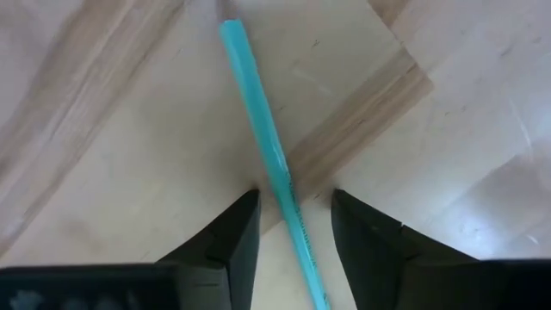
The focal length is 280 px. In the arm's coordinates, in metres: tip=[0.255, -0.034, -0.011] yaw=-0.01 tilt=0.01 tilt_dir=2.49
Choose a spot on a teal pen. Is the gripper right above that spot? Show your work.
Teal pen: at (262, 147)
Going straight down, the gripper lands at: (301, 199)
Error right in the picture ≈ -0.015 m
Error up in the picture ≈ 0.022 m
Picture right, in the arm's axes = (cos(yaw), sin(yaw)) = (cos(-0.01), sin(-0.01)) = (1.000, -0.010)
Picture up, in the arm's axes = (-sin(yaw), cos(yaw)) = (0.010, 1.000)
Move = error right × picture right + error up × picture up = -0.015 × (1.000, -0.010) + 0.022 × (0.010, 1.000) = (-0.015, 0.022) m
New position = tip + move = (0.255, -0.034) + (-0.015, 0.022) = (0.240, -0.012) m
Length of the move = √((-0.015)² + 0.022²) = 0.027 m
Lined up (within 0.02 m)? 0.027 ≥ 0.02, so no
